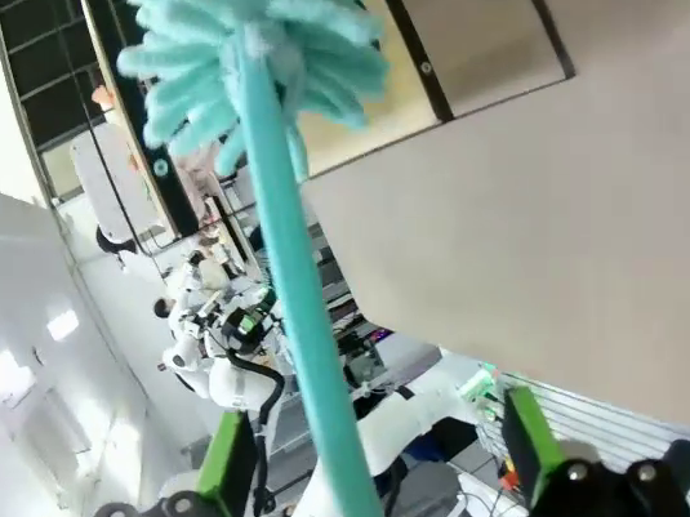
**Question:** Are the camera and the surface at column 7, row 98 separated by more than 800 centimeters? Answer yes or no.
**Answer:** no

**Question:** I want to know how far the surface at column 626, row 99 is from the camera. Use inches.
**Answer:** 12.5 inches, roughly.

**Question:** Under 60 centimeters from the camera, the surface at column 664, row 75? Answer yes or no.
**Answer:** yes

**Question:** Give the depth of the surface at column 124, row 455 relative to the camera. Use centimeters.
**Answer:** Roughly 364.9 centimeters from the viewpoint.

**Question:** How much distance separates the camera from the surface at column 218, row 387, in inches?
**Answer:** Roughly 40.5 inches from the viewpoint.

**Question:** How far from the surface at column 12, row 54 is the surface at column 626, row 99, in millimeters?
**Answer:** 6258 millimeters

